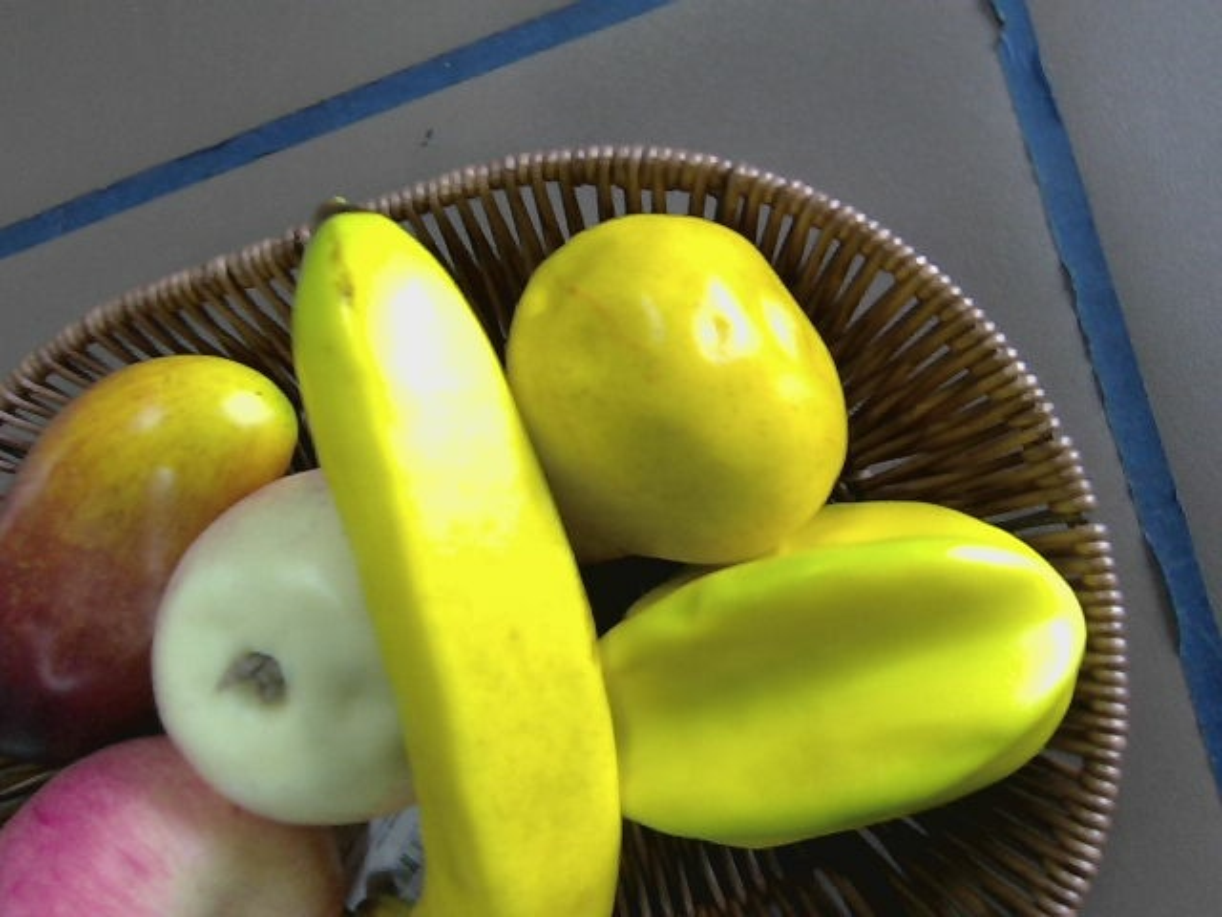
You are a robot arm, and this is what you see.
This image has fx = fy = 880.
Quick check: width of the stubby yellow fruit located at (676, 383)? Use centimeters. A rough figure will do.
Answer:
In reality, the stubby yellow fruit located at (676, 383) is 6 cm wide.
